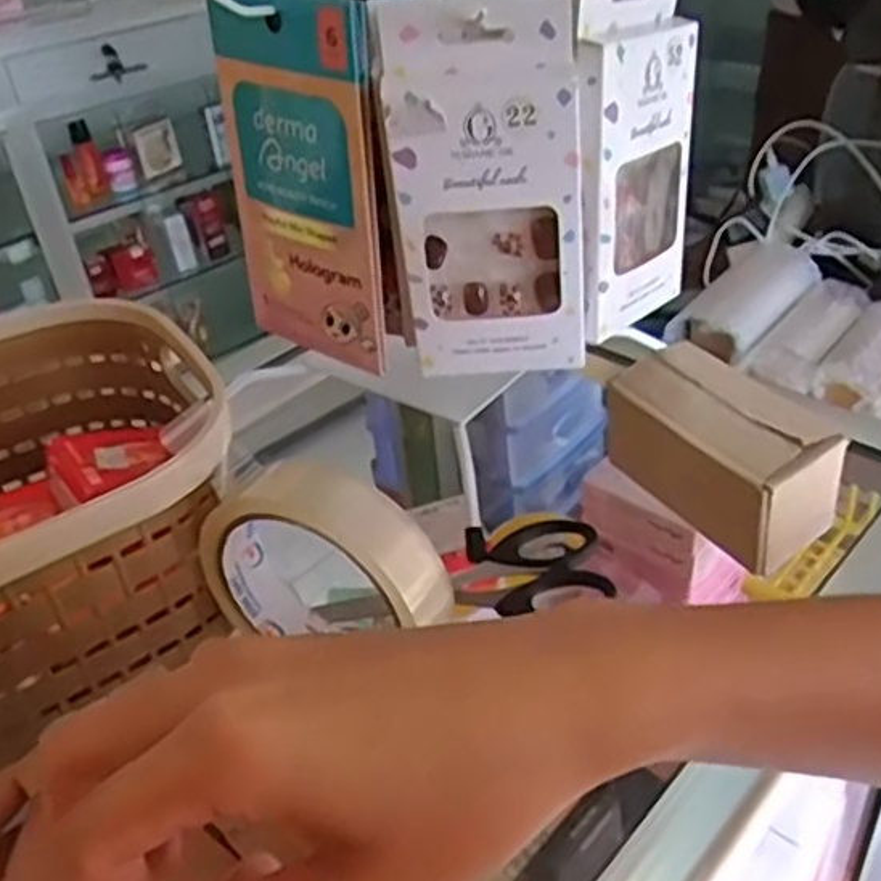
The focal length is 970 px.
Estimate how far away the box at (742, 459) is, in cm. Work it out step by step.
Edges: (621, 370), (826, 532)
True size ≈ 11.8 cm
Apparent size = √((826 - 621)² + (532 - 370)²) = 261 px
Distance = focal length · true size / apparent size = 970 · 11.8 / 261 = 43.9 cm
